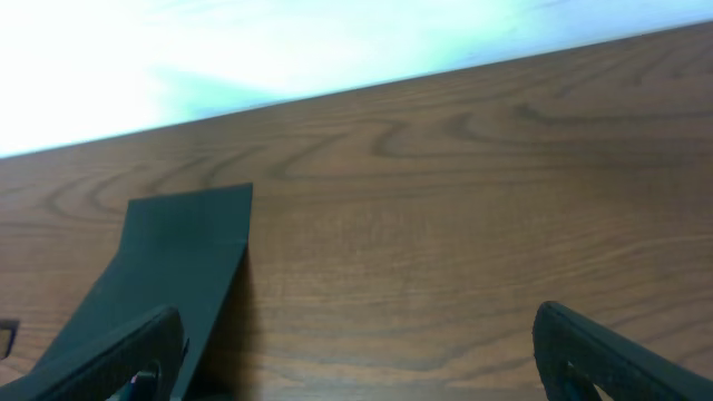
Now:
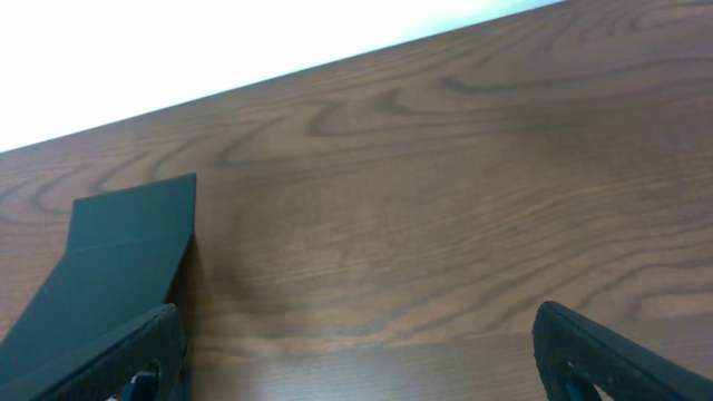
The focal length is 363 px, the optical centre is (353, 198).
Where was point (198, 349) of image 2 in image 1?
[245, 366]
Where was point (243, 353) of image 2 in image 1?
[292, 376]
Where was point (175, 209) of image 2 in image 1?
[230, 219]
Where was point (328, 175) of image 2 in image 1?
[390, 197]
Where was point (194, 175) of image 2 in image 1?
[251, 185]
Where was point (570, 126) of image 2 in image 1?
[661, 167]
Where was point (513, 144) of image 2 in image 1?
[594, 181]
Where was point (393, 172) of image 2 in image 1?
[461, 200]
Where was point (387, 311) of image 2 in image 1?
[449, 347]
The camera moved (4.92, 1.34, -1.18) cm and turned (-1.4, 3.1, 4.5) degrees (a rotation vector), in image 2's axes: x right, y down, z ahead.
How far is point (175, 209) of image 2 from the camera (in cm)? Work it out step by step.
Match in image 1: (230, 219)
Lens distortion: small
Corrected for the turn = (230, 219) rotated by (1.4, -3.1, -4.5) degrees = (210, 221)
Disparity in x = 210 − 175 = 35 px
Pixels from centre = 210 − 353 = -143 px
Depth = (focal length × move right − pixels from centre × move ahead) ÷ disparity = (363 × 4.92 − (-143) × (-1.18)) ÷ 35 = (1785.96 − 168.74) ÷ 35 = 1617.22 ÷ 35 = 46.2 cm
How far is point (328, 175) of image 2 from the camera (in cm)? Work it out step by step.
Match in image 1: (390, 197)
Lens distortion: small
Corrected for the turn = (390, 197) rotated by (1.4, -3.1, -4.5) degrees = (370, 186)
Disparity in x = 370 − 328 = 42 px
Pixels from centre = 370 − 353 = 17 px
Depth = (focal length × move right − pixels from centre × move ahead) ÷ disparity = (363 × 4.92 − 17 × (-1.18)) ÷ 42 = (1785.96 − (-20.06)) ÷ 42 = 1806.02 ÷ 42 = 43.0 cm
